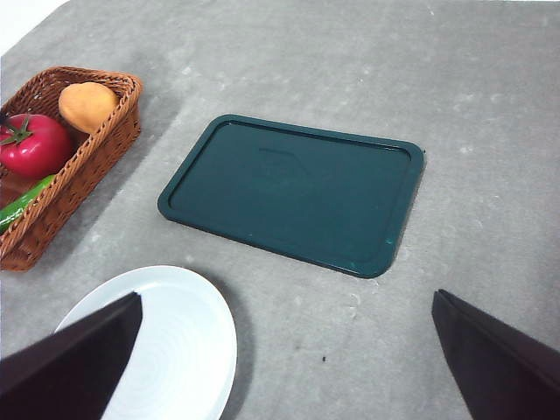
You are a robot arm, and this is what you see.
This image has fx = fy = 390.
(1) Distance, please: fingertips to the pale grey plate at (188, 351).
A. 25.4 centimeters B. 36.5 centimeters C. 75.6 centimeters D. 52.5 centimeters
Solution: A
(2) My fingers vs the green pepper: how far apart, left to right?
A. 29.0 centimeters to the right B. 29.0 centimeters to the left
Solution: B
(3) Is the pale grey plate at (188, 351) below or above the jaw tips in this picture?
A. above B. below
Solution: B
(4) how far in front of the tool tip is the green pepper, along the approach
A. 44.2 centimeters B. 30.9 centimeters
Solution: B
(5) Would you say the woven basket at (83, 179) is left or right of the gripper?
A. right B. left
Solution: B
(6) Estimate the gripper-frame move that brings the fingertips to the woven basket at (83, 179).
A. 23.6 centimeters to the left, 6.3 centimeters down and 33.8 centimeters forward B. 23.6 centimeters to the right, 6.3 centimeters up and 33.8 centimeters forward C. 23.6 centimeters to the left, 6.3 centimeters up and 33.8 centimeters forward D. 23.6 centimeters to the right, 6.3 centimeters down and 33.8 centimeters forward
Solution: A
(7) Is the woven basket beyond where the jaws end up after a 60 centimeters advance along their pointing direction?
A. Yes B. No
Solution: B
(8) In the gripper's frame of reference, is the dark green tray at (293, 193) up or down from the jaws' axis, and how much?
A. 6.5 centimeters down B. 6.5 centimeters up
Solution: A
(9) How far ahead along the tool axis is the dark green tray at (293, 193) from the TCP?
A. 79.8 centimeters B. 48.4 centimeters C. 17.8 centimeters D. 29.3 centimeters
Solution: D
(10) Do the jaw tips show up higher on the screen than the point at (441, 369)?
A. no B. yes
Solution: B
